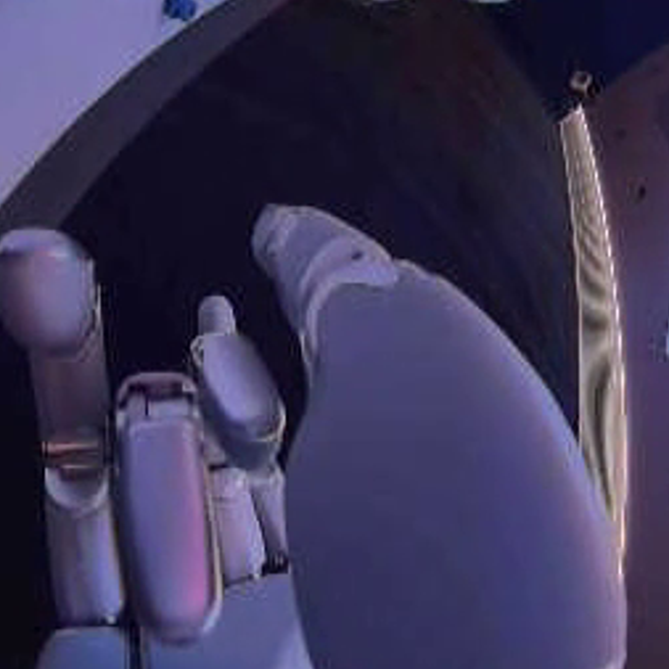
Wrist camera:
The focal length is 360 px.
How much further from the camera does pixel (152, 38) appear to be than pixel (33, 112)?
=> 80 millimeters.
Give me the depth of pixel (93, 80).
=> 191 millimeters.
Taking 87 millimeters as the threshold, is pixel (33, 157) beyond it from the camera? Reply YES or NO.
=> YES.
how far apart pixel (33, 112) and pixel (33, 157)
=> 33 millimeters.
